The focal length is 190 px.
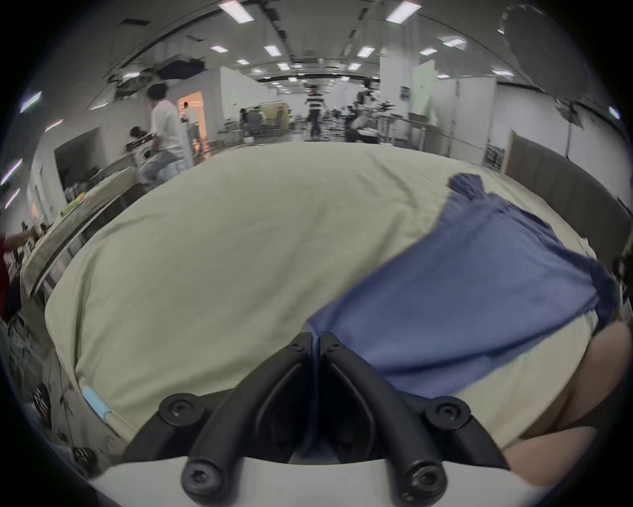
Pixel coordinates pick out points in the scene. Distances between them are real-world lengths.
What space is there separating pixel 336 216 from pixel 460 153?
364.5 centimetres

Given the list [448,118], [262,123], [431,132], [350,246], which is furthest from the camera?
[262,123]

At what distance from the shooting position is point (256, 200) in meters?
0.29

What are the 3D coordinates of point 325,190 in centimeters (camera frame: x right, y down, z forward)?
(1.5, -10.9, 30.8)

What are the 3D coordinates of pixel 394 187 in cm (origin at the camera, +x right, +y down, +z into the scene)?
(14.8, -12.6, 32.3)

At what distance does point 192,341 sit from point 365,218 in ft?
0.73

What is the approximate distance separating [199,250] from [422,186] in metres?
0.42

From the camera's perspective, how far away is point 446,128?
2469 mm

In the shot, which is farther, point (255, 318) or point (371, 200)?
point (371, 200)

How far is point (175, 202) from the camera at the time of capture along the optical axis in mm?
326

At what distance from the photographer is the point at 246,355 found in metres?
0.10

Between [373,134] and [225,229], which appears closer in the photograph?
[225,229]

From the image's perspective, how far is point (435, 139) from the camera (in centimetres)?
294.6

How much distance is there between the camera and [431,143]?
3.17 m

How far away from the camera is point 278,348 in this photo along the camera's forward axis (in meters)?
0.11

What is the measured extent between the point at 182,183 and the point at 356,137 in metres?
3.84

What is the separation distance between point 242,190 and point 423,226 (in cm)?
31.3

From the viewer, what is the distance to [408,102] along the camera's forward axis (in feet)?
13.09

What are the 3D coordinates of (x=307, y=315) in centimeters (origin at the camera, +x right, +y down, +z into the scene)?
(-0.7, 4.4, 13.2)

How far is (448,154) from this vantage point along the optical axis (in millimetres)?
2660

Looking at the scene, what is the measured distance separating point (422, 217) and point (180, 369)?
31.2 cm

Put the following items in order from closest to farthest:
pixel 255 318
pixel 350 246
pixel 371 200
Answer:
pixel 255 318 → pixel 350 246 → pixel 371 200

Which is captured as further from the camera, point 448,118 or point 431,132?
point 431,132
